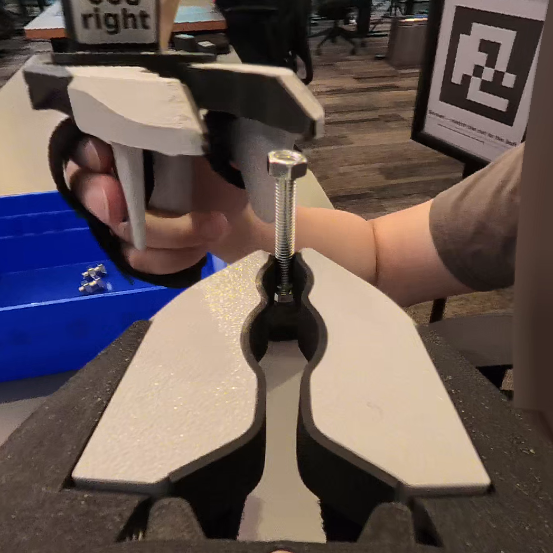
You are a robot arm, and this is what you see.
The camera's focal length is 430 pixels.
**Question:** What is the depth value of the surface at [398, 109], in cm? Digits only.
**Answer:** 312.5

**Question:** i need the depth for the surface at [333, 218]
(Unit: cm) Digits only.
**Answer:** 39.4

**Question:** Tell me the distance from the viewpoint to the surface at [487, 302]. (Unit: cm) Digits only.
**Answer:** 150.4

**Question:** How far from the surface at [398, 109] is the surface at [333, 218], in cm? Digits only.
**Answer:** 309.4

